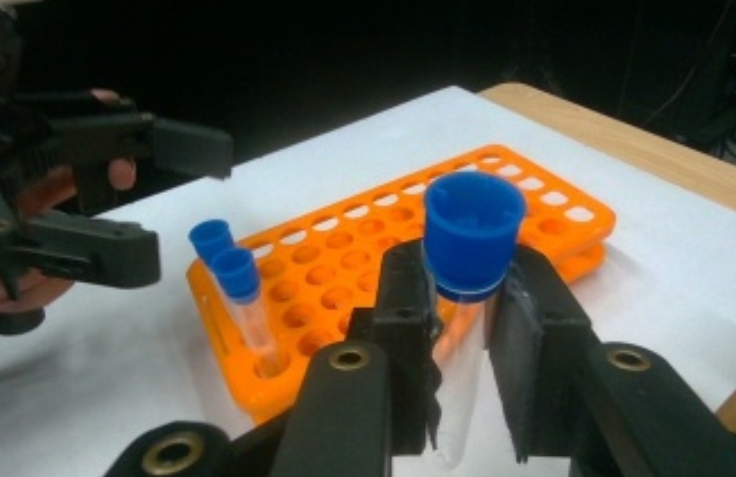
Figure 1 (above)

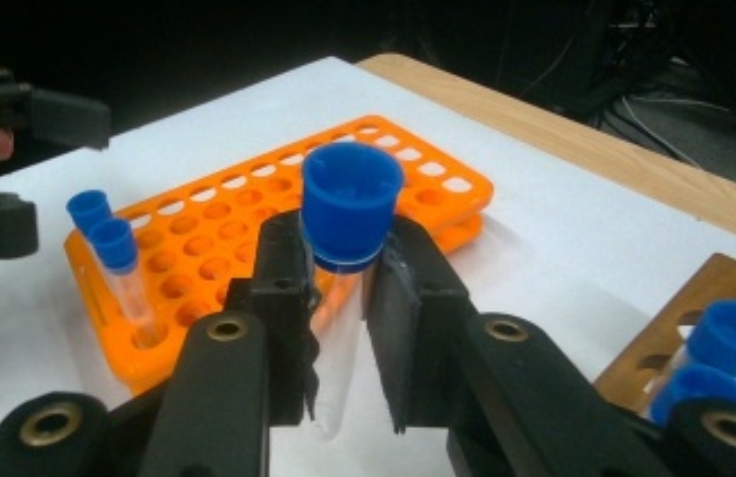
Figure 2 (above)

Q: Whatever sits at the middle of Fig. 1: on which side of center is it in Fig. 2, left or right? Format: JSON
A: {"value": "left"}
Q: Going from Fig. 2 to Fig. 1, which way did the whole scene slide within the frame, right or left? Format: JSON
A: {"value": "right"}
